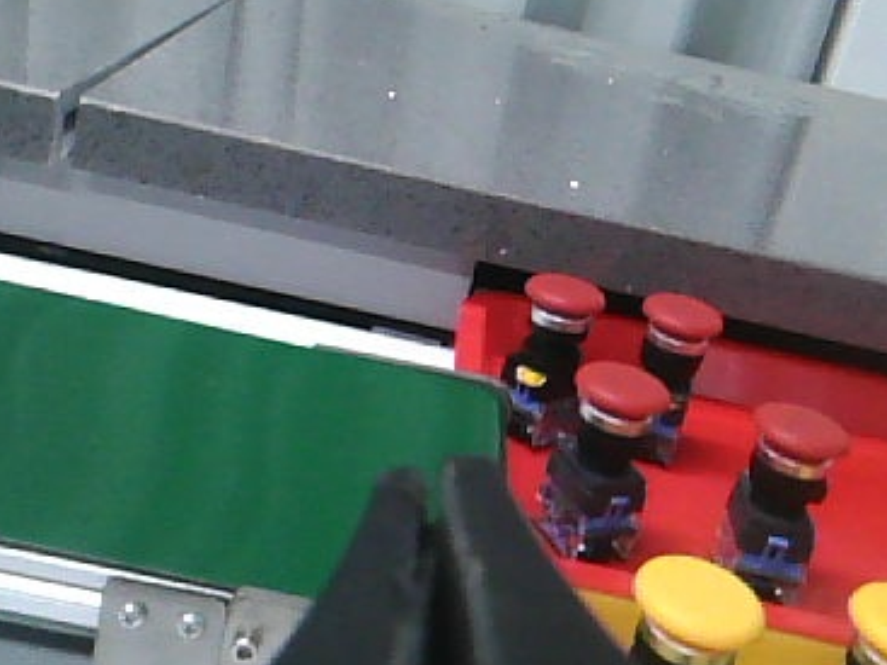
[request] 2 inches wide hole, the yellow button at 690,598 pass or not
[1] Yes
[2] No
[reply] 1
[request] The red button at 619,390 and the yellow button at 690,598: which one is nearer to the camera?
[1] the red button
[2] the yellow button
[reply] 2
